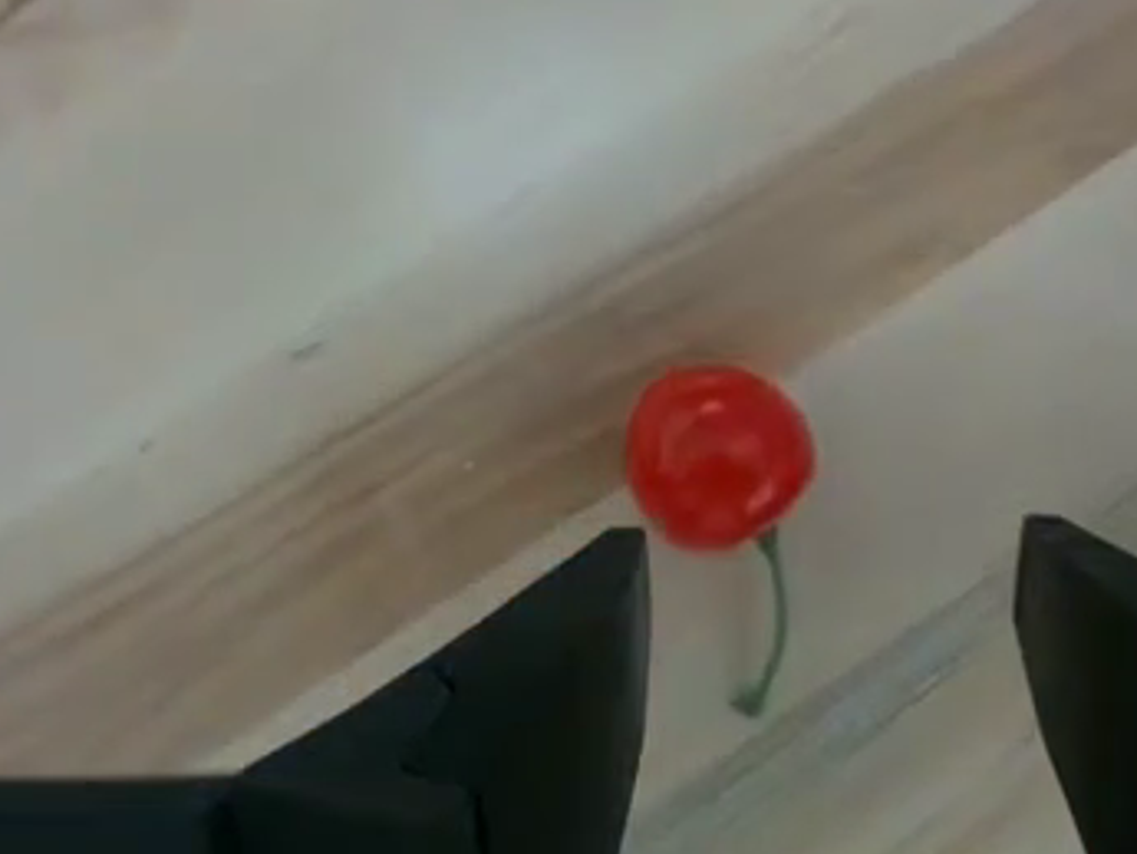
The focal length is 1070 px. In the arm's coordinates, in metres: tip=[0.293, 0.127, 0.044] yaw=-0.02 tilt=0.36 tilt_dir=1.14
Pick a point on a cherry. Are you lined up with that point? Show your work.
Cherry: at (720, 456)
Where the gripper would land: (767, 520)
Gap right in the image ≈ -0.007 m
Gap up in the image ≈ 0.009 m
Image right, in the arm's axes = (cos(yaw), sin(yaw)) = (cos(-0.02), sin(-0.02)) = (1.000, -0.020)
Image up, in the arm's axes = (-sin(yaw), cos(yaw)) = (0.020, 1.000)
Move = gap right * image right + gap up * image up = -0.007 * (1.000, -0.020) + 0.009 * (0.020, 1.000) = (-0.007, 0.009) m
Target = tip + move = (0.293, 0.127) + (-0.007, 0.009) = (0.286, 0.136) m
Distance to move = sqrt((-0.007)^2 + 0.009^2) = 0.011 m
Lined up (within 0.02 m)? 0.011 < 0.02, so yes
